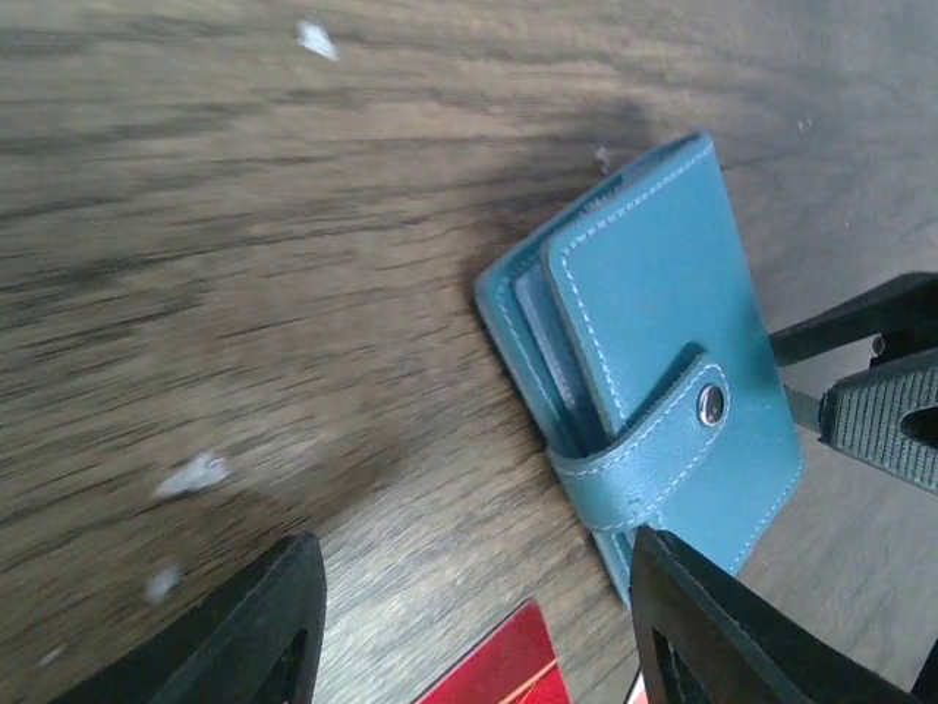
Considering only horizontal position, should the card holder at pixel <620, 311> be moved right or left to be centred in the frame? Left.
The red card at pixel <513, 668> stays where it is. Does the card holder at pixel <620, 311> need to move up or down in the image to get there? Down.
